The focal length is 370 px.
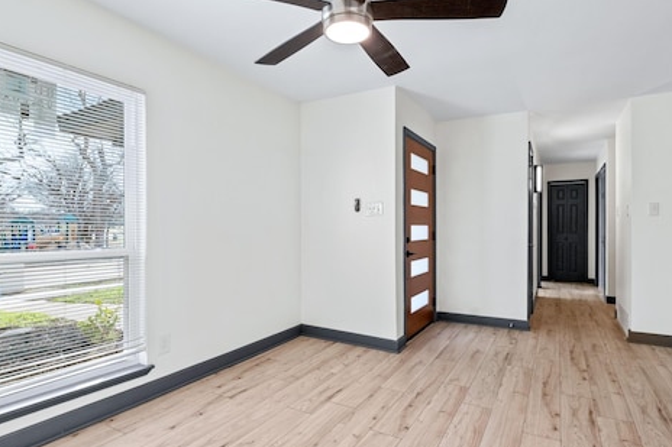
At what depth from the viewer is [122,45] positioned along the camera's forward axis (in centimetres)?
249

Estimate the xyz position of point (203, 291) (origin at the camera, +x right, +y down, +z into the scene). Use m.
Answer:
(-1.03, 0.54, 2.97)

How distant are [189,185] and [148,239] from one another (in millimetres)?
508

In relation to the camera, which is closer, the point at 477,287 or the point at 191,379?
the point at 191,379

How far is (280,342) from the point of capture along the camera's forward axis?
12.2 feet

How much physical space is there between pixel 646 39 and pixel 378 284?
274 cm

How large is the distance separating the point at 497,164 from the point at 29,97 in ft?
13.7

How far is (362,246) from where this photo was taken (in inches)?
143

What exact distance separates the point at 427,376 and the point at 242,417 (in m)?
1.42

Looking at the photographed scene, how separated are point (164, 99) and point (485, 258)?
12.0ft

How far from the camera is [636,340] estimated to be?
139 inches

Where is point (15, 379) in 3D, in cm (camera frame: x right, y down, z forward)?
(-165, 81, 201)

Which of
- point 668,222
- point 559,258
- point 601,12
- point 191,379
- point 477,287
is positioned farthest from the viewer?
point 559,258

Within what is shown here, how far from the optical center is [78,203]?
7.51 ft

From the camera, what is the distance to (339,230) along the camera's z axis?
3.80 meters

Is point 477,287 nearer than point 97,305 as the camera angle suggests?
No

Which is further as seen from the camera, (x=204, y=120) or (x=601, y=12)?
(x=204, y=120)

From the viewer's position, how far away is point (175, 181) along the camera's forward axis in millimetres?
2784

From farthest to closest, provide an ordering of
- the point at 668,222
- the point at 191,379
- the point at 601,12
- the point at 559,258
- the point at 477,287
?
the point at 559,258 → the point at 477,287 → the point at 668,222 → the point at 191,379 → the point at 601,12

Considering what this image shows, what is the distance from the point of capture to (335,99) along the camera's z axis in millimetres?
3814

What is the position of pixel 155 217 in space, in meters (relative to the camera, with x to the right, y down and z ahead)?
(-1.23, -0.04, 2.65)

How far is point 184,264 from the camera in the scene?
112 inches

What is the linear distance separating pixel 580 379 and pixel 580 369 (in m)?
0.24
